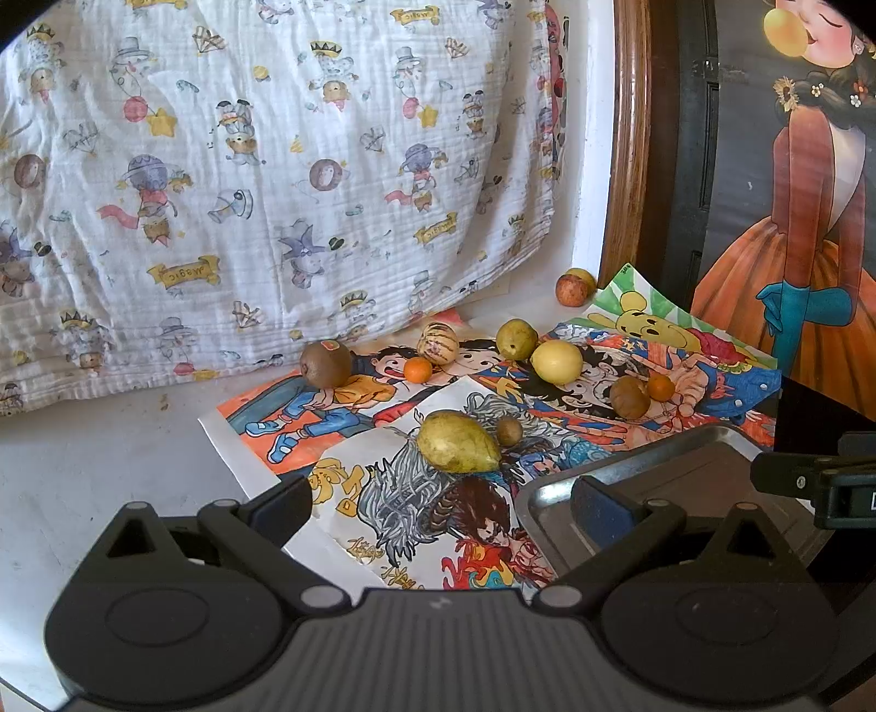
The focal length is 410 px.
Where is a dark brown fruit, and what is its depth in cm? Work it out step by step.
Pixel: (327, 362)
Opposite edges: (325, 340), (325, 388)
Size in the image = 388 - 340 = 48 px
Actual size ~ 5.3 cm
Distance = focal length * actual size / size in the image = 410 * 5.3 / 48 = 45.3 cm
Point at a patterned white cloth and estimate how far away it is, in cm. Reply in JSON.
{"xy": [229, 184], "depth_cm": 31.2}
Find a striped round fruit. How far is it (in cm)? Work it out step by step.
Pixel: (439, 344)
Opposite edges: (421, 336), (458, 352)
Size in the image = sqrt((458 - 421)**2 + (352 - 336)**2) = 40 px
Actual size ~ 5.1 cm
Distance = focal length * actual size / size in the image = 410 * 5.1 / 40 = 52.3 cm
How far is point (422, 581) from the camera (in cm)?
24.6
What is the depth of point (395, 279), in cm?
49.2
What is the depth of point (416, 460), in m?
0.363
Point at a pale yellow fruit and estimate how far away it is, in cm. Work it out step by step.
Pixel: (558, 362)
Opposite edges: (533, 354), (581, 370)
Size in the image = sqrt((581 - 533)**2 + (370 - 354)**2) = 51 px
Actual size ~ 6.3 cm
Distance = focal length * actual size / size in the image = 410 * 6.3 / 51 = 50.6 cm
